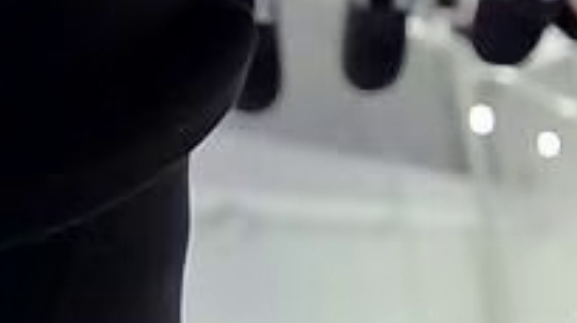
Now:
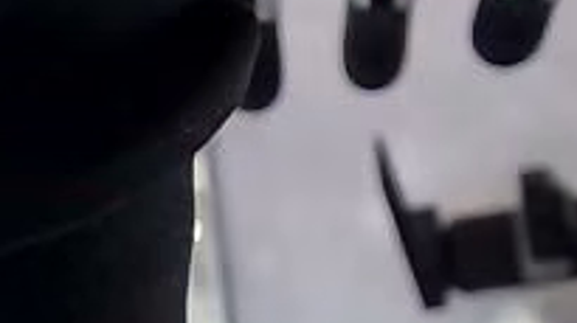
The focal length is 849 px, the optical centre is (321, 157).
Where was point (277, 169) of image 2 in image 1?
out of view
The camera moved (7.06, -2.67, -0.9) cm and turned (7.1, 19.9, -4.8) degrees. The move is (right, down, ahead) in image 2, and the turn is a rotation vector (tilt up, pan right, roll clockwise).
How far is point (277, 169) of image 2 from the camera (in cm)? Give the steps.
In image 1: out of view, so can't triangulate
Depth ≈ 52.6 cm
